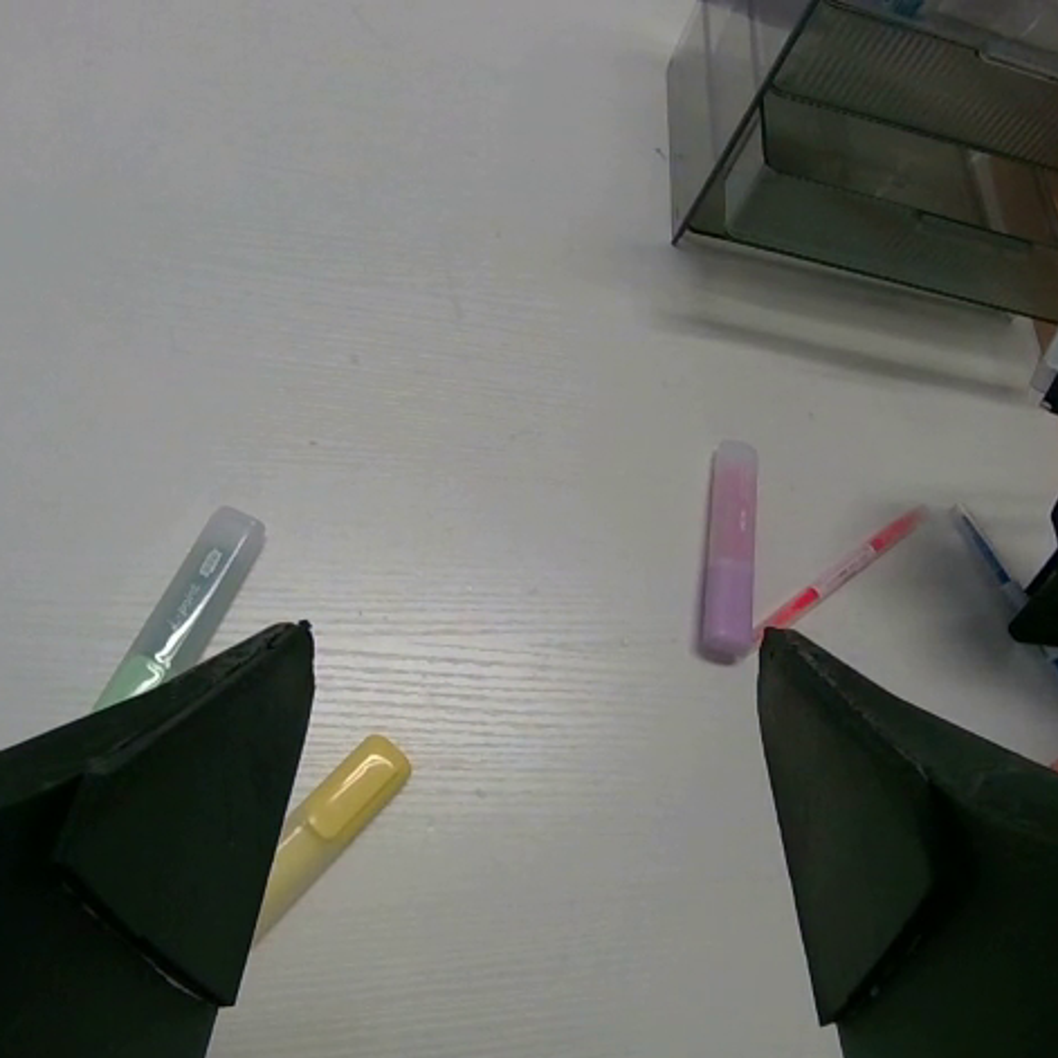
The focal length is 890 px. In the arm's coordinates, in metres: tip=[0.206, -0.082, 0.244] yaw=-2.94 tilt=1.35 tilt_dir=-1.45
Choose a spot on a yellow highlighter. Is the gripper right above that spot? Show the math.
Yellow highlighter: pixel (338, 809)
Spot straight below the gripper: (365, 836)
Gap right in the picture: about -0.013 m
Gap up in the picture: about 0.008 m
Picture right, in the arm's axes = (cos(yaw), sin(yaw)) = (cos(-2.94), sin(-2.94)) = (-0.980, -0.200)
Picture up, in the arm's axes = (-sin(yaw), cos(yaw)) = (0.200, -0.980)
Move = gap right * picture right + gap up * picture up = -0.013 * (-0.980, -0.200) + 0.008 * (0.200, -0.980) = (0.014, -0.005) m
New position = tip + move = (0.206, -0.082) + (0.014, -0.005) = (0.220, -0.087) m
Length of the move = sqrt(0.014^2 + (-0.005)^2) = 0.015 m
Lined up (within 0.02 m)? 0.015 < 0.02, so yes
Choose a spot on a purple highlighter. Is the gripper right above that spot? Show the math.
Purple highlighter: pixel (726, 627)
Spot straight below the gripper: (365, 836)
Gap right in the picture: about 0.155 m
Gap up in the picture: about 0.099 m
Picture right, in the arm's axes = (cos(yaw), sin(yaw)) = (cos(-2.94), sin(-2.94)) = (-0.980, -0.200)
Picture up, in the arm's axes = (-sin(yaw), cos(yaw)) = (0.200, -0.980)
Move = gap right * picture right + gap up * picture up = 0.155 * (-0.980, -0.200) + 0.099 * (0.200, -0.980) = (-0.132, -0.128) m
New position = tip + move = (0.206, -0.082) + (-0.132, -0.128) = (0.074, -0.210) m
Length of the move = sqrt((-0.132)^2 + (-0.128)^2) = 0.184 m
Lined up (within 0.02 m)? 0.184 >= 0.02, so no
